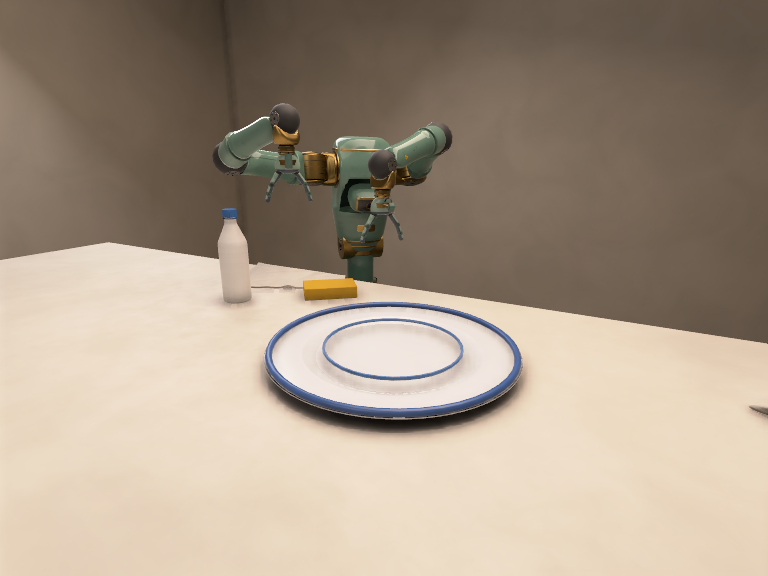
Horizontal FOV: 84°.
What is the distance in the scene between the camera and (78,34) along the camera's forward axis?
2448mm

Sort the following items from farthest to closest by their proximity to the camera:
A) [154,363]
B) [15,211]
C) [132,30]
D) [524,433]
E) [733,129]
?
1. [132,30]
2. [15,211]
3. [733,129]
4. [154,363]
5. [524,433]

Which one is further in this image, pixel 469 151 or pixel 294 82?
pixel 294 82

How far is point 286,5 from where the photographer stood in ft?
10.022

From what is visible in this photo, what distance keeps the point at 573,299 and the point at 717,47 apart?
145.8 cm

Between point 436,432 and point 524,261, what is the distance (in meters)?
2.403

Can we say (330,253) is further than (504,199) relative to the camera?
Yes

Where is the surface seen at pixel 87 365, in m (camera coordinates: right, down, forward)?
(-0.494, 0.129, 0.706)

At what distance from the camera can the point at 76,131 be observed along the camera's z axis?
2509 mm

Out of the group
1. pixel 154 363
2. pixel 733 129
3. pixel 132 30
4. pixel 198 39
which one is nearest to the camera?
pixel 154 363

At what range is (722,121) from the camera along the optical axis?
2.142 meters

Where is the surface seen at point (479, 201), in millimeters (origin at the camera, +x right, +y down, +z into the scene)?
(629, -570, 2793)

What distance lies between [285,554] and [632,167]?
8.651 feet

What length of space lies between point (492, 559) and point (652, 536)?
0.158 metres

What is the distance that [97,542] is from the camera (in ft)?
1.259

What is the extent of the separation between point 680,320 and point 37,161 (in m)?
3.750

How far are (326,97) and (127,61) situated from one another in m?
1.282

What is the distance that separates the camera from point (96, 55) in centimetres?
254.7

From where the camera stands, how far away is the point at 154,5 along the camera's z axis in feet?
9.234

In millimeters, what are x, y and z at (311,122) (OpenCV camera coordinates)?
(-549, -1253, 3209)

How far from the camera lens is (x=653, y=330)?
877 millimetres

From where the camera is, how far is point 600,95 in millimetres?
2345

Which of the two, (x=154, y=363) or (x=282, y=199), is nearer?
(x=154, y=363)
